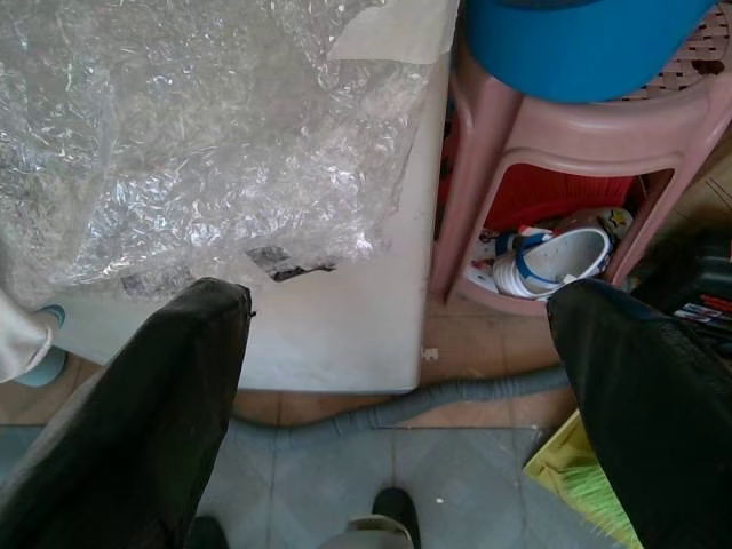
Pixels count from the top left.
the pink plastic stool at pixel <503, 149> distance from lens ... 52.9 centimetres
the point at <212, 109> z distance from camera ... 16.5 centimetres
the grey drain hose at pixel <402, 406> distance from viewpoint ... 75.5 centimetres
depth at the point at <97, 85> ... 15.6 centimetres
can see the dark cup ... no
